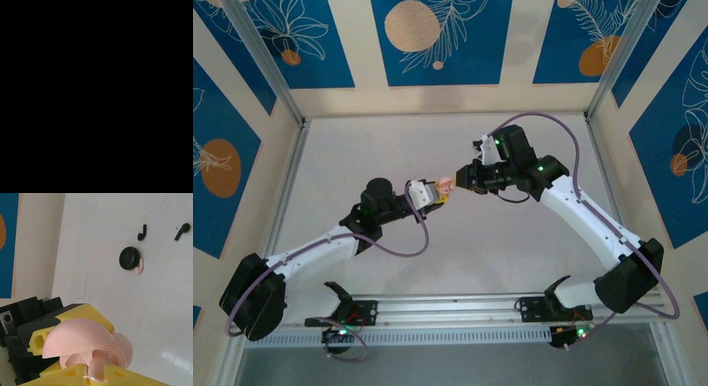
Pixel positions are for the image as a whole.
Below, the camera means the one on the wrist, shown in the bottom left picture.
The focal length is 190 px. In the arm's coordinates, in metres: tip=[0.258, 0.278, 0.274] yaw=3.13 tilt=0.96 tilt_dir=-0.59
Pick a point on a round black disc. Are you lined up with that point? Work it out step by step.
Round black disc: pixel (127, 258)
Where the gripper would land if lowered straight down: (98, 371)
Offset right in the picture ≈ -0.180 m (measured in the arm's xy plane; from this camera angle, the point appears right of the landing spot)
Offset up in the picture ≈ 0.134 m
Picture right, in the arm's axes = (cos(yaw), sin(yaw)) = (cos(3.13), sin(3.13)) = (-1.000, 0.012)
Picture up, in the arm's axes = (-sin(yaw), cos(yaw)) = (-0.012, -1.000)
Move = offset right * picture right + offset up * picture up = -0.180 * (-1.000, 0.012) + 0.134 * (-0.012, -1.000) = (0.178, -0.136) m
Target = tip + move = (0.258, 0.278) + (0.178, -0.136) = (0.436, 0.142) m
Length of the move = sqrt(0.178^2 + (-0.136)^2) = 0.224 m
Lined up (within 0.02 m)? 0.224 >= 0.02, so no
